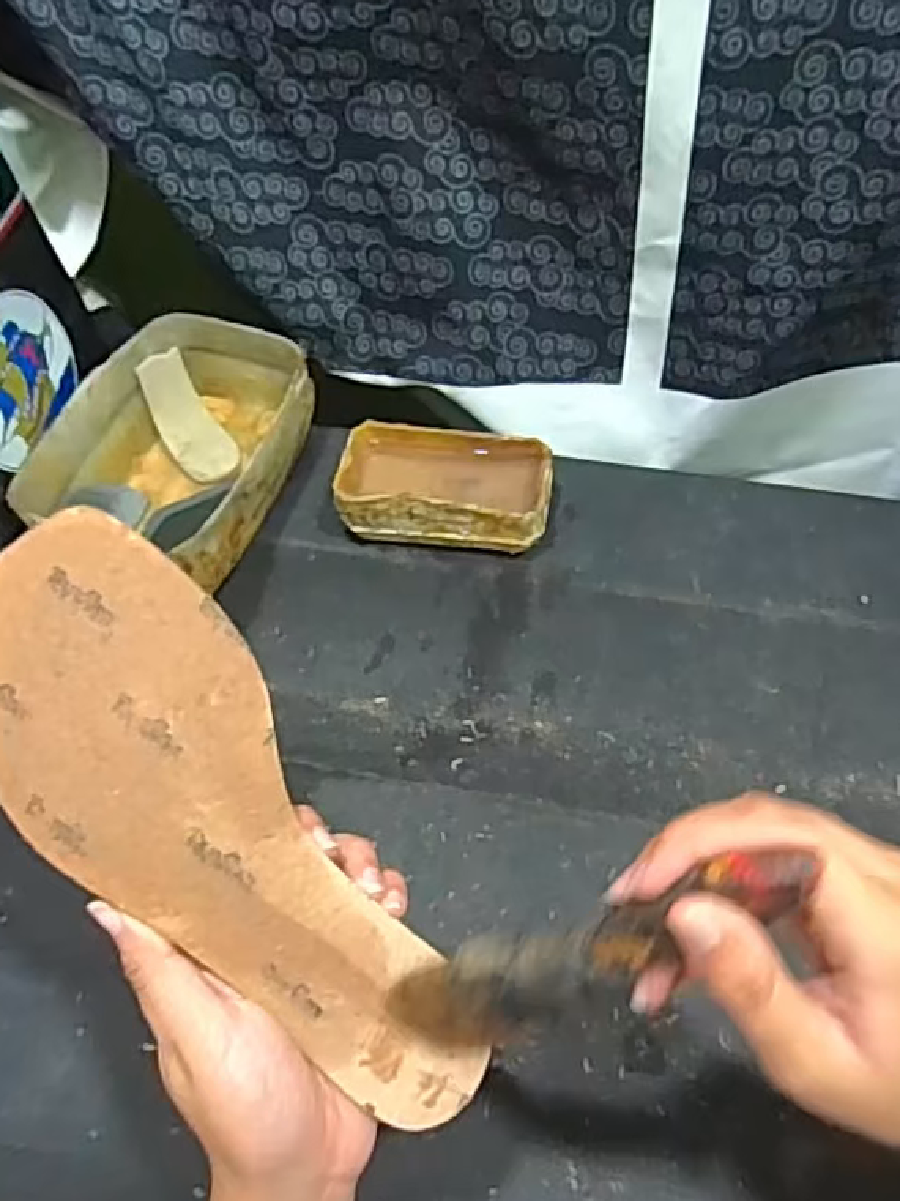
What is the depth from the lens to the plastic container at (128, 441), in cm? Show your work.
Edges: (292, 340), (203, 588)
Physical size parallel to the image plane ≈ 16.5 cm
Apparent size = √((292 - 203)² + (588 - 340)²) = 263 px
Focal length ≈ 900 px
Depth = focal length · physical size / apparent size = 900 · 16.5 / 263 = 56.5 cm
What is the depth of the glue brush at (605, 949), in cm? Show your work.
Edges: (394, 1014), (819, 871)
Physical size parallel to the image plane ≈ 12.8 cm
Apparent size = √((819 - 394)² + (1014 - 871)²) = 448 px
Depth = focal length · physical size / apparent size = 900 · 12.8 / 448 = 25.7 cm
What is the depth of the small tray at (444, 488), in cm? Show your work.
Edges: (332, 480), (551, 503)
Physical size parallel to the image plane ≈ 13.8 cm
Apparent size = √((551 - 332)² + (503 - 480)²) = 220 px
Depth = focal length · physical size / apparent size = 900 · 13.8 / 220 = 56.5 cm
